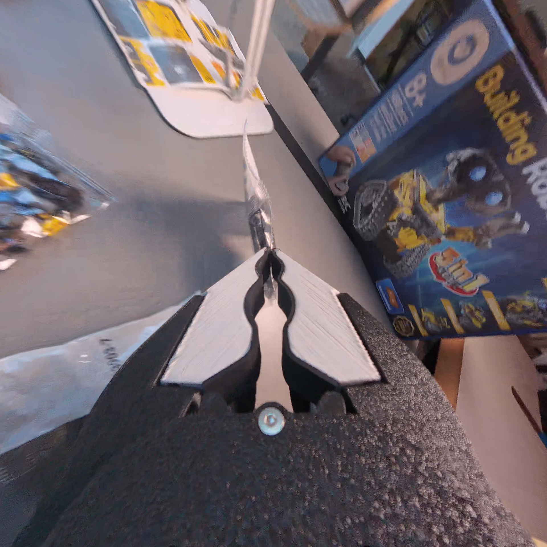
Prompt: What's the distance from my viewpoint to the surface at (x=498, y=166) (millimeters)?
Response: Maybe 224 millimeters.

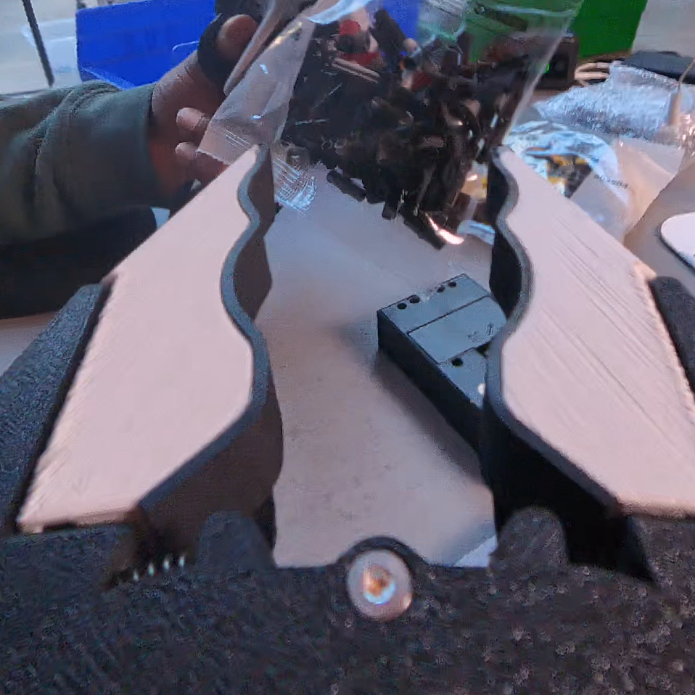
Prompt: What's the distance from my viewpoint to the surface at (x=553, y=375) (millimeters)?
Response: Maybe 78 millimeters.

